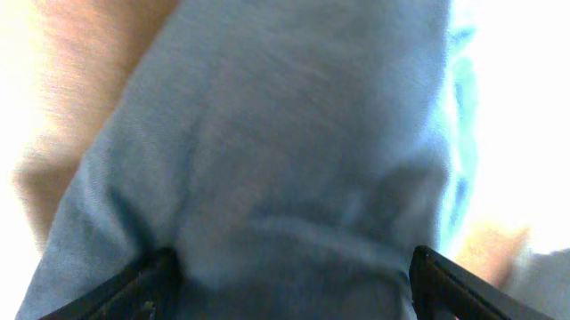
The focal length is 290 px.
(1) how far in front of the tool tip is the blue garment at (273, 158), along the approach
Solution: 0.026 meters
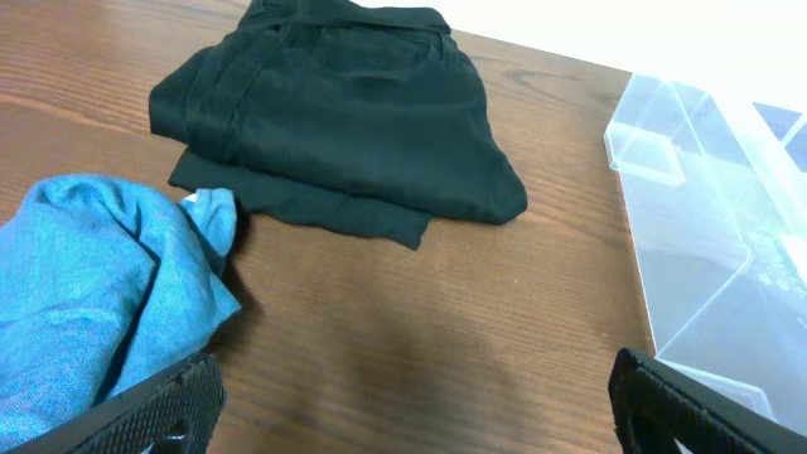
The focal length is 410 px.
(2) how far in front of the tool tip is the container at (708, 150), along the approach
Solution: 0.163 meters
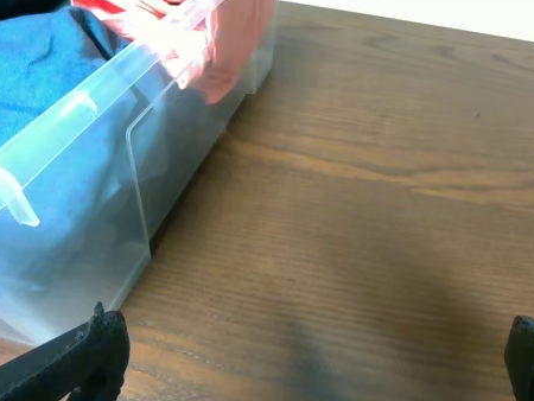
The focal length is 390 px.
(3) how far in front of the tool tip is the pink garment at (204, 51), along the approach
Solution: 0.200 meters
